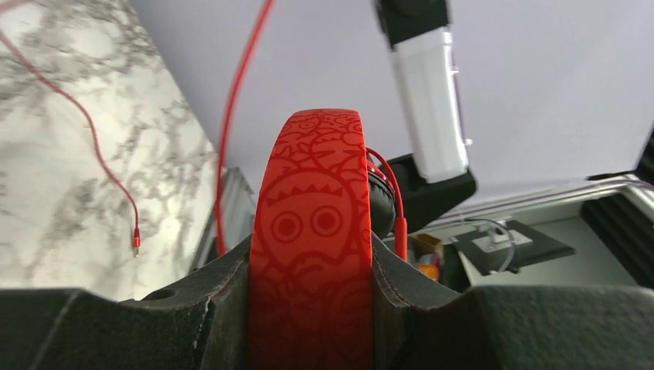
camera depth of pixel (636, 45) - 23.9 in.
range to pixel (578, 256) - 106.5 in.
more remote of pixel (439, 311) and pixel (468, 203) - Pixel (468, 203).
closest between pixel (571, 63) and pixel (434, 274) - Pixel (571, 63).
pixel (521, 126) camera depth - 28.5 in.
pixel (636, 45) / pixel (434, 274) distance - 96.5 in.
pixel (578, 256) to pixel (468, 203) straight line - 99.8 in.
